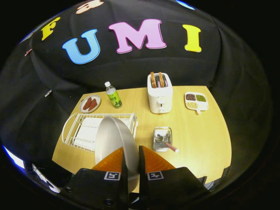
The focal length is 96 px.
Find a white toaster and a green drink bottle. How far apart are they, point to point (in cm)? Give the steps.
White toaster: at (159, 93), depth ≈ 40.5 cm
Green drink bottle: at (113, 95), depth ≈ 51.8 cm
Gap in the image plane ≈ 22.8 cm
Depth gap = 51.8 - 40.5 = 11.3 cm
Straight-line distance = sqrt(gap in the image plane^2 + depth gap^2) = sqrt(22.8^2 + 11.3^2) = 25.4 cm
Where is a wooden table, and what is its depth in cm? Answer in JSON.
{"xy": [202, 137], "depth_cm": 35.1}
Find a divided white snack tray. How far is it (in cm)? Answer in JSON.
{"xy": [196, 101], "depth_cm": 48.4}
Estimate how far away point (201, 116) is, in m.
0.429
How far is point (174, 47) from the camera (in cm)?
48.2
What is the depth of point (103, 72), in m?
0.677
